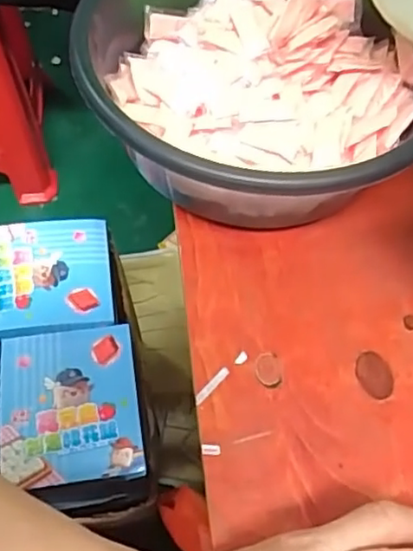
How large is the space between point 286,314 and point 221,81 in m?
0.191

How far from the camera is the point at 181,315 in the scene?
1.099 meters

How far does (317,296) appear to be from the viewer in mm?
434

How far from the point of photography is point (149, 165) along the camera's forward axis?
0.423 m

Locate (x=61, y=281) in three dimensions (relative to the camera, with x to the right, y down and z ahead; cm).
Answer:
(-17.0, 0.7, 72.7)

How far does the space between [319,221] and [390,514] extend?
21.8cm

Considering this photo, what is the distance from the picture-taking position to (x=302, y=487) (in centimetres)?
37.2

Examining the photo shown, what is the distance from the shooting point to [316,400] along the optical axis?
0.400 metres

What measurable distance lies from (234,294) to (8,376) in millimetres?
346

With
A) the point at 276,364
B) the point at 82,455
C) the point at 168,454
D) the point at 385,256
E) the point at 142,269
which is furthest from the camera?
the point at 142,269

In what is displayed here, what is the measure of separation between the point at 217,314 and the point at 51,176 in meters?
0.887

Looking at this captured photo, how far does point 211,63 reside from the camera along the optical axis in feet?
1.605

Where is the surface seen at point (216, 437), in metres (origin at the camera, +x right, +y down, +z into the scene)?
(0.006, 0.098, 0.384)

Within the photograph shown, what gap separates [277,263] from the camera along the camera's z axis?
448mm

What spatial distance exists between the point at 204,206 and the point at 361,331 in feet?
0.447

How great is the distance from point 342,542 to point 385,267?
0.698 feet

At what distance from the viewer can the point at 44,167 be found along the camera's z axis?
1.204m

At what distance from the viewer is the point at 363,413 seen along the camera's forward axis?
394 mm

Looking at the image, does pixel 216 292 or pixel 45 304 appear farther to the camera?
pixel 45 304

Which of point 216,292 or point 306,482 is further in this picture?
point 216,292

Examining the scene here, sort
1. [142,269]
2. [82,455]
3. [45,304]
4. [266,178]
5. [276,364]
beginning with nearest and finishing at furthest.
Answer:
[266,178]
[276,364]
[82,455]
[45,304]
[142,269]

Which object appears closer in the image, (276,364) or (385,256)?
(276,364)

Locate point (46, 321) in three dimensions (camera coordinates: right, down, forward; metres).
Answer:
(-0.182, 0.052, 0.705)
